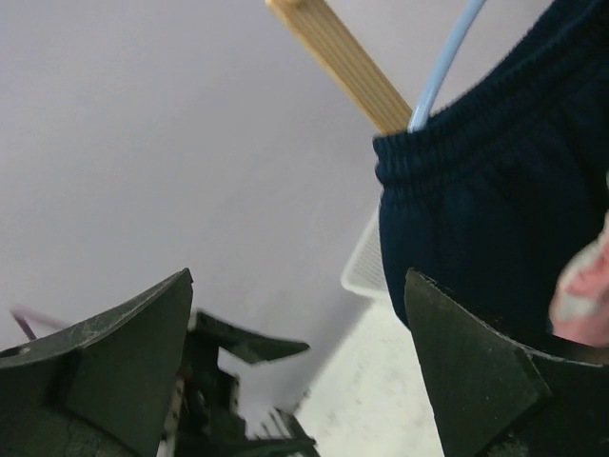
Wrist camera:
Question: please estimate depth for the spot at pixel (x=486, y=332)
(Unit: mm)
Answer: 85 mm

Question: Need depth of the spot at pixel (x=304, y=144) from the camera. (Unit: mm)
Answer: 797 mm

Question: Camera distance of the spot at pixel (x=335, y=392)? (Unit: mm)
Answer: 778 mm

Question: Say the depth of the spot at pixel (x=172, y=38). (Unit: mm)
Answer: 657 mm

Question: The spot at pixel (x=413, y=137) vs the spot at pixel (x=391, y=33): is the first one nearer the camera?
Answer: Yes

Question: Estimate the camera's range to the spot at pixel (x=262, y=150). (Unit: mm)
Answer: 761 mm

